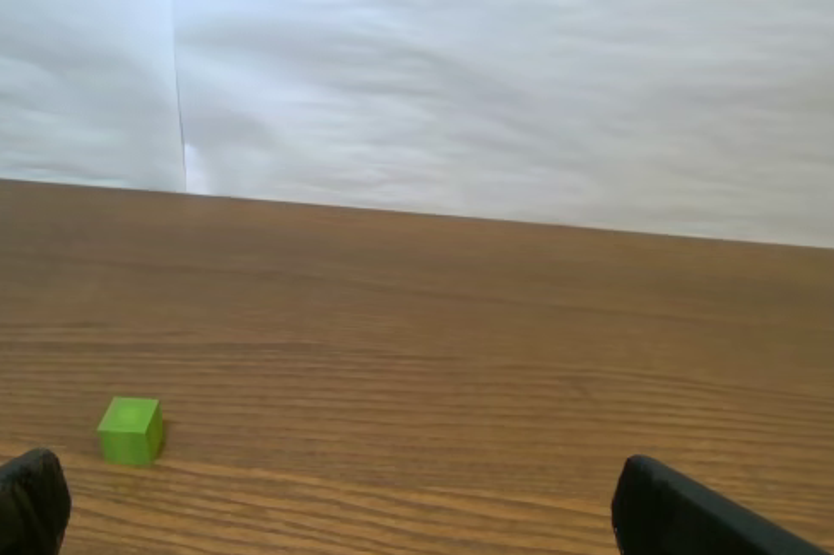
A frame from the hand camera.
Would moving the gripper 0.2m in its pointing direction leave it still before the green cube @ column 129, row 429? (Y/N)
N
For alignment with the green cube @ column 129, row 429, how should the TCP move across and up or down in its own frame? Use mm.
Left: 117mm, then down: 126mm
